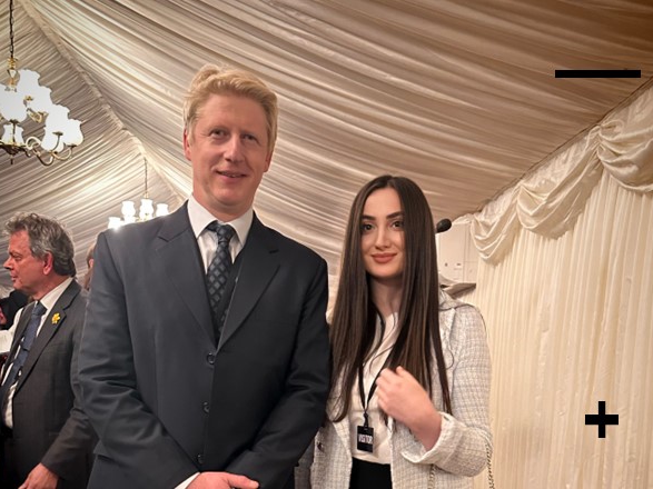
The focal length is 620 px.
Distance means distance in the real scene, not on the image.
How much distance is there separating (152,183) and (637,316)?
8679 millimetres

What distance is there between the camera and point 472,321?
154 cm

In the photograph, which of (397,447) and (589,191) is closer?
(397,447)

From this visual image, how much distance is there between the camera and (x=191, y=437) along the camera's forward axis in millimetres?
1258

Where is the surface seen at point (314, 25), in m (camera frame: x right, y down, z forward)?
(-0.05, -0.91, 2.58)

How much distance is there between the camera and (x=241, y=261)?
4.54 ft

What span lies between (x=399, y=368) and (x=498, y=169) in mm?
2409

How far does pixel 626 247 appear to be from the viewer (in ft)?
8.16

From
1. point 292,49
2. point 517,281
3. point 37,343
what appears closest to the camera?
point 37,343

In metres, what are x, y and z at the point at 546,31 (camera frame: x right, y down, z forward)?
(0.71, -0.69, 2.02)

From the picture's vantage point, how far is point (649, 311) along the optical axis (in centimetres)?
225

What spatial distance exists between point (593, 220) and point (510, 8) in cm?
124

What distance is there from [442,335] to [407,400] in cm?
22

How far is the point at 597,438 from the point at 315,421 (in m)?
1.66

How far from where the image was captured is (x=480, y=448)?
1.41 meters

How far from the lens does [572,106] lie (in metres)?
2.53

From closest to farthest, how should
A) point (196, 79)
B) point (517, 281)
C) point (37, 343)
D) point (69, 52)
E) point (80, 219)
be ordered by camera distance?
1. point (196, 79)
2. point (37, 343)
3. point (517, 281)
4. point (69, 52)
5. point (80, 219)

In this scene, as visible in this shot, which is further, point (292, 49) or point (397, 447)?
point (292, 49)

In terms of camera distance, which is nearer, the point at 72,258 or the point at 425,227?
the point at 425,227

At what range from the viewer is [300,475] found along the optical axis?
5.17 ft

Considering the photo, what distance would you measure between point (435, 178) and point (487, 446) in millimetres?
2545

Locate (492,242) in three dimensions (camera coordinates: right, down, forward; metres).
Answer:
(1.15, -0.01, 4.36)

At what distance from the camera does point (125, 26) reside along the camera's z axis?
3.78 metres
